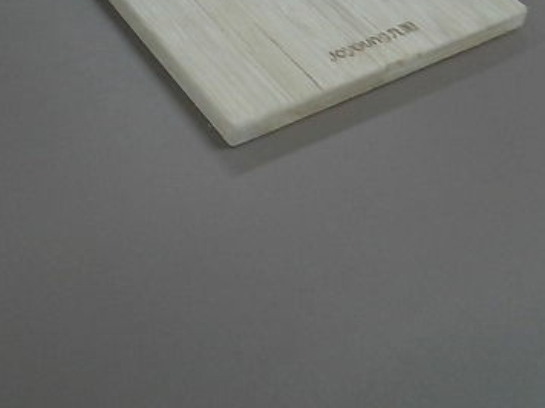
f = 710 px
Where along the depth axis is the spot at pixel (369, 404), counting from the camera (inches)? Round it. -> 12
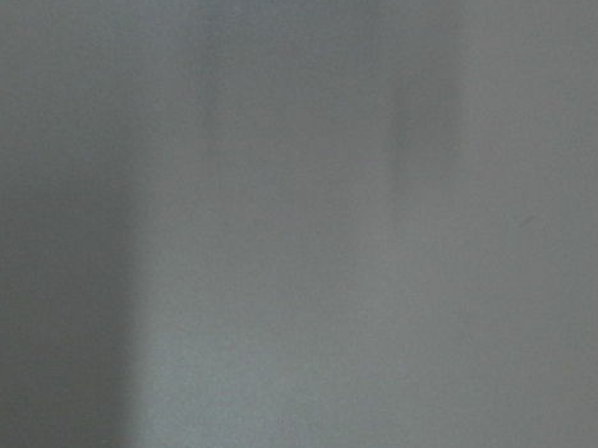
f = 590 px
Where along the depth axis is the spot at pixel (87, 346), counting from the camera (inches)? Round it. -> 13
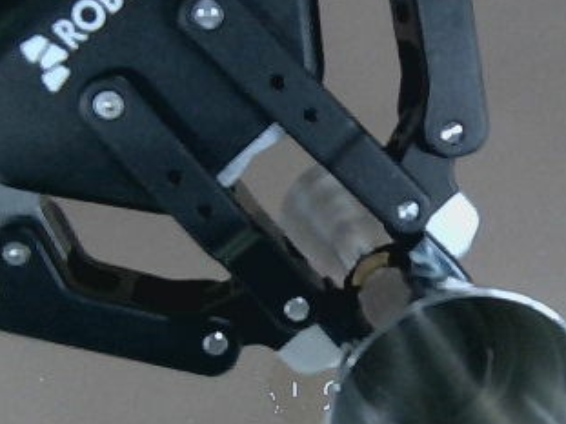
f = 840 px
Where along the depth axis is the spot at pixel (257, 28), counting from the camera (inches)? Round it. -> 7
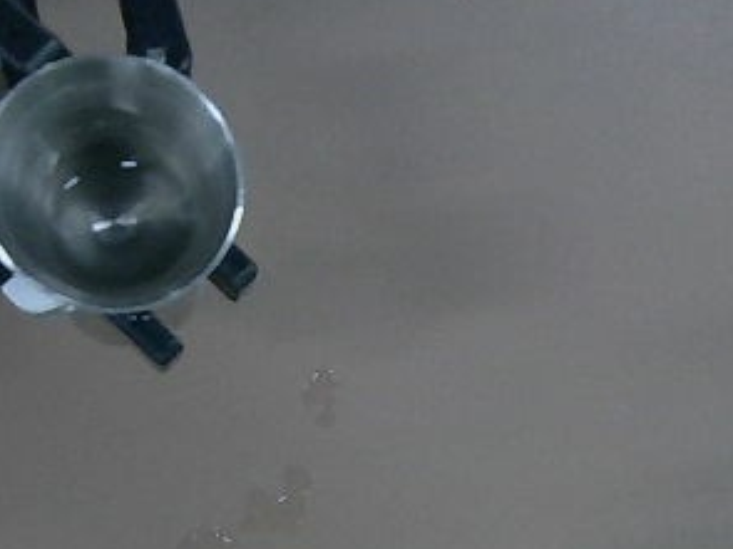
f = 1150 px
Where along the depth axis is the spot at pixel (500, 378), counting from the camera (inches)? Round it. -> 18
